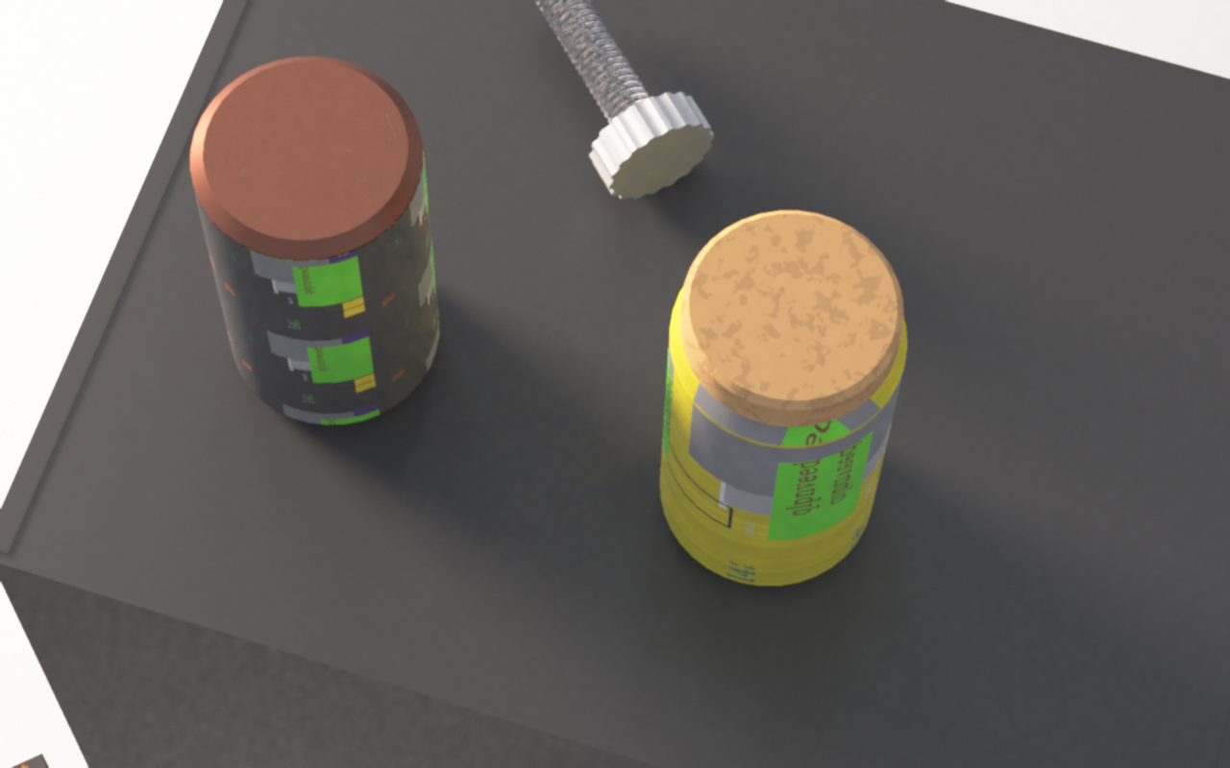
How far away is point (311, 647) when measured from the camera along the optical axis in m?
0.93

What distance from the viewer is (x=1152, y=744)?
0.92 metres

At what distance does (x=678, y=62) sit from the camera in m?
1.02

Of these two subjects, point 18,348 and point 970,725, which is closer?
point 970,725

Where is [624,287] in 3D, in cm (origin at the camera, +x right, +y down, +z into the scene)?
(0.3, -3.1, 98.4)

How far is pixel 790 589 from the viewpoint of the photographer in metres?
0.94

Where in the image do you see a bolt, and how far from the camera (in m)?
(636, 119), 0.967 m

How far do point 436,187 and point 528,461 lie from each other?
102 mm

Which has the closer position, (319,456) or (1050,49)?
(319,456)

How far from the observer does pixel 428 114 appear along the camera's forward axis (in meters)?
1.01

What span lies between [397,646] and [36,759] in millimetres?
533

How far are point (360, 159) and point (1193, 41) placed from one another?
34.44 inches

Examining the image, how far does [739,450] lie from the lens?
0.85 m

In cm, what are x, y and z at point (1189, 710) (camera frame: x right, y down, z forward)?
(17.4, 9.9, 92.6)

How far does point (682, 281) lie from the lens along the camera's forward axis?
0.98 m

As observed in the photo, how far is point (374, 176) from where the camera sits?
86.1 centimetres

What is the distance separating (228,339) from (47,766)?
1.643ft

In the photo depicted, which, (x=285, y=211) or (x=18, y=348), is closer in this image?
(x=285, y=211)

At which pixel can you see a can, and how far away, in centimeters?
(319,237), 85.3 centimeters
